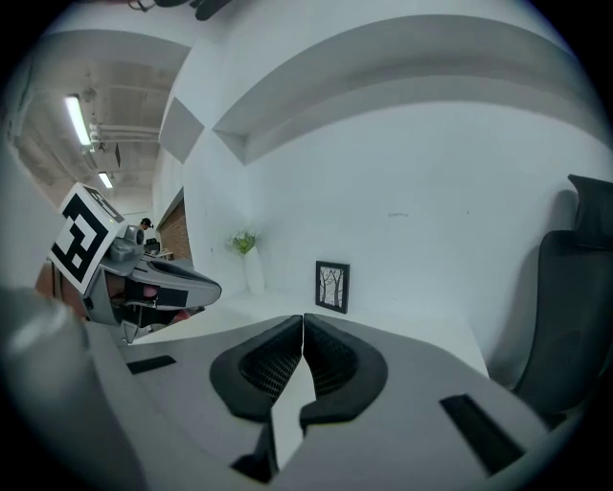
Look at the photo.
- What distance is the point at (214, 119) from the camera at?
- About 0.420 m
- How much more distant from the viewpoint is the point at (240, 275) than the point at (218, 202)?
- About 0.079 m
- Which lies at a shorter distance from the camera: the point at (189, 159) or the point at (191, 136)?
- The point at (191, 136)
